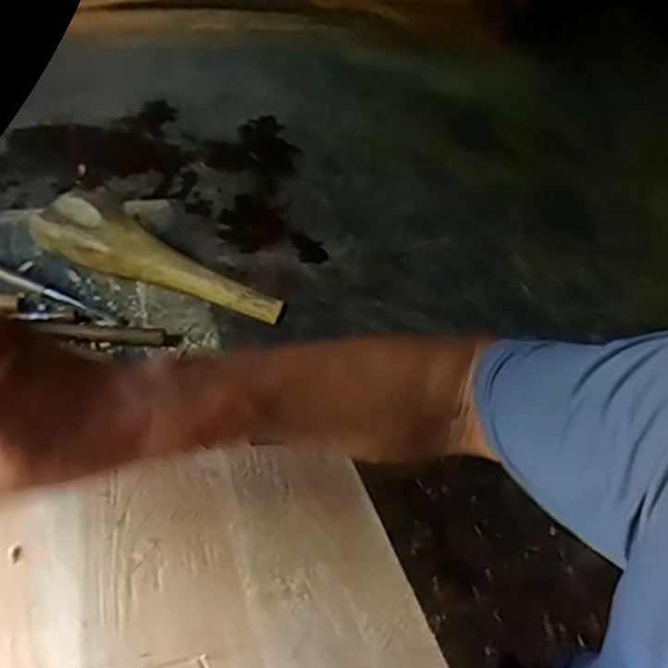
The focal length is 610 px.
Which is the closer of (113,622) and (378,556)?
(113,622)

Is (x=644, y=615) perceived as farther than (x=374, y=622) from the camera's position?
No

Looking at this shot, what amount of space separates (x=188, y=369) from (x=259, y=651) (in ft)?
0.565

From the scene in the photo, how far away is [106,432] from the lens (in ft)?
0.979

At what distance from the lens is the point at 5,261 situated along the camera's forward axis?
2.116 ft

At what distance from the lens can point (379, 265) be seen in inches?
59.23

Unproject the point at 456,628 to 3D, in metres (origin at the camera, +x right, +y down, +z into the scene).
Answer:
(0.181, 0.434, 0.896)

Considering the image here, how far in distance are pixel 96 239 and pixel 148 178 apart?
1079mm

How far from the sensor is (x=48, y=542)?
37.5cm

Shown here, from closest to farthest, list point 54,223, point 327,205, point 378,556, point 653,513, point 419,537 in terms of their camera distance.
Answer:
point 653,513 < point 378,556 < point 54,223 < point 419,537 < point 327,205

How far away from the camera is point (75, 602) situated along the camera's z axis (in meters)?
0.354

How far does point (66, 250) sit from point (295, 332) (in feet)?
2.396

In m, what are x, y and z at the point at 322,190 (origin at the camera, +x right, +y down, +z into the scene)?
(-0.032, -0.403, 1.701)

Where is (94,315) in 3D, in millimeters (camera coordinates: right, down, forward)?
(-239, -19, 608)

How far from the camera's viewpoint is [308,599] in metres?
0.389

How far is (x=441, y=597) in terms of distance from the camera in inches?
36.58

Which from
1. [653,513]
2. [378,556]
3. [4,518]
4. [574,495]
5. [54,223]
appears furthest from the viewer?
[54,223]

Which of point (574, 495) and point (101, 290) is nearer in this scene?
point (574, 495)

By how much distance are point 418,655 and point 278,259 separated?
1092mm

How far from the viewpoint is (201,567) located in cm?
38.3

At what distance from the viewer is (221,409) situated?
0.335 metres

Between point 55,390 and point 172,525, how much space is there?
0.471ft

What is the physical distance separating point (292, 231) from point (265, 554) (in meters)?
1.244
